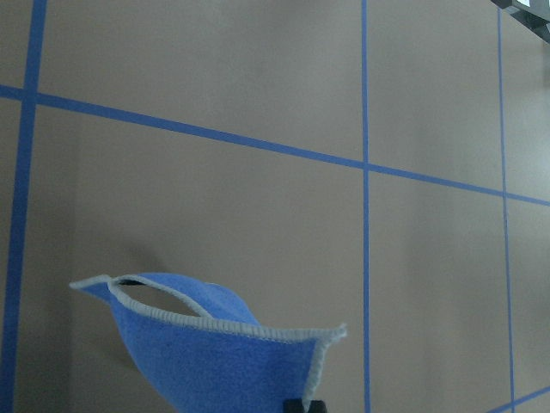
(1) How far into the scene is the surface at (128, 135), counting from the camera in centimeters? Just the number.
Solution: 37.5
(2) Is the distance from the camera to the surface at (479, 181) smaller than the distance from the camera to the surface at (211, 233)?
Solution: No
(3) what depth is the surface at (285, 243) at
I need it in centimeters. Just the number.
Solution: 46.9
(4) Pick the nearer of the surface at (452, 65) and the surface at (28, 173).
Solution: surface at (28, 173)
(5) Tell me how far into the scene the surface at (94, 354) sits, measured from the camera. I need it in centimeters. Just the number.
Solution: 34.2
